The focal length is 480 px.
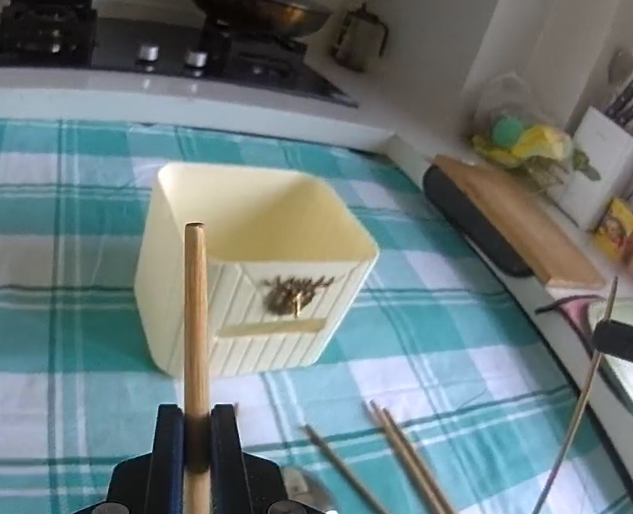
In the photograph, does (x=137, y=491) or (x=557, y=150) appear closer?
(x=137, y=491)

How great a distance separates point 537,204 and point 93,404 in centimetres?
85.4

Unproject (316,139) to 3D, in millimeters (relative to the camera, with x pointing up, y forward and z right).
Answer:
(206, 837, 6)

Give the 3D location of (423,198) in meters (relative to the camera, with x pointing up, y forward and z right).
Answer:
(0.106, 0.855, 0.196)

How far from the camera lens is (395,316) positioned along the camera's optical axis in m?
0.541

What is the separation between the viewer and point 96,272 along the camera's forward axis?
1.367ft

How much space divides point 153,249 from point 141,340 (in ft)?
0.264

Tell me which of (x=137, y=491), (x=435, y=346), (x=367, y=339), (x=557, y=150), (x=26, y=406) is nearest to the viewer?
(x=137, y=491)

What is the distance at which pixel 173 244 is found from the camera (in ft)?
1.038

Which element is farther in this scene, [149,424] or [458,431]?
[458,431]

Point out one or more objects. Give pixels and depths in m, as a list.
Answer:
- cream box [258, 280]: 0.320 m

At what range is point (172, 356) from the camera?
1.143 feet

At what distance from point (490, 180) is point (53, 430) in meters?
0.804

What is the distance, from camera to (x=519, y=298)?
2.191 ft

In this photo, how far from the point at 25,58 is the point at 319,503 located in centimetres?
75.0

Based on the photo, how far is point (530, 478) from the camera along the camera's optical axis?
43.1cm

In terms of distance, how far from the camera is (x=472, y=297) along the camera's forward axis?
0.648 m

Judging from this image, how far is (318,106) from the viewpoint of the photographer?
0.860 m
